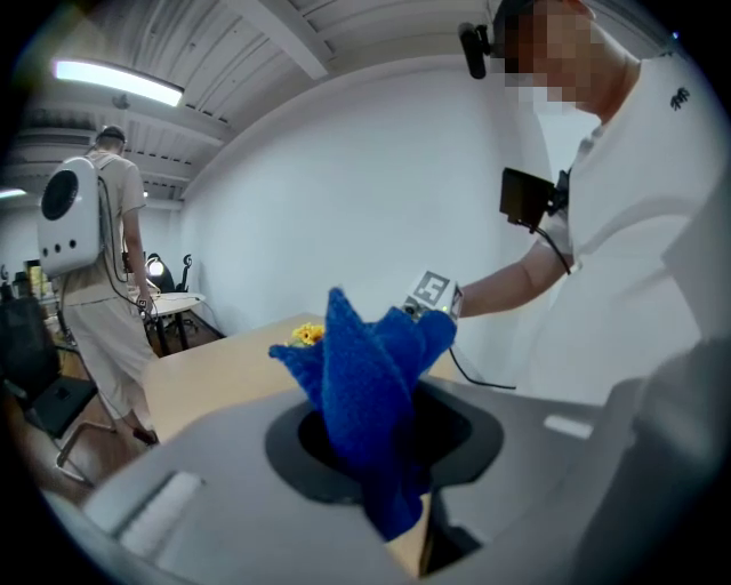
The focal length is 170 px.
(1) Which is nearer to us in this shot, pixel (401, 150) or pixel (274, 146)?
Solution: pixel (401, 150)
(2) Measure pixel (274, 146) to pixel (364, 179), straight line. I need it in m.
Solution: about 0.930 m
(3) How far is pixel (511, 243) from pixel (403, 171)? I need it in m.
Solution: about 0.635 m
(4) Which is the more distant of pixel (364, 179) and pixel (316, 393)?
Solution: pixel (364, 179)
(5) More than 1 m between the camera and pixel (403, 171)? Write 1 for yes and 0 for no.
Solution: 0
